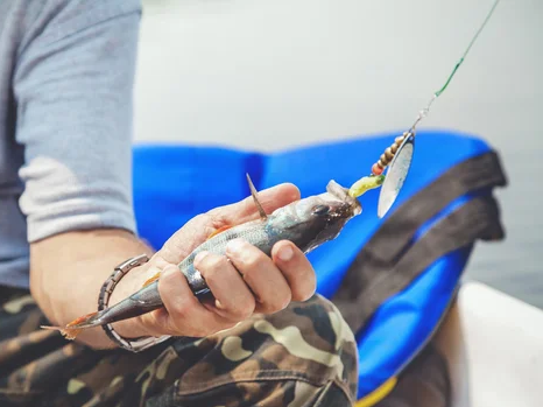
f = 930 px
Q: Need to know the nearer one: the beaded bracelet at (104, 304) or the blue life jacket at (368, 247).
A: beaded bracelet
Q: Compute the depth of the black strap at (439, 240) in camera coordinates. Give it in mm. A rough figure will do. Digits only.
A: 846
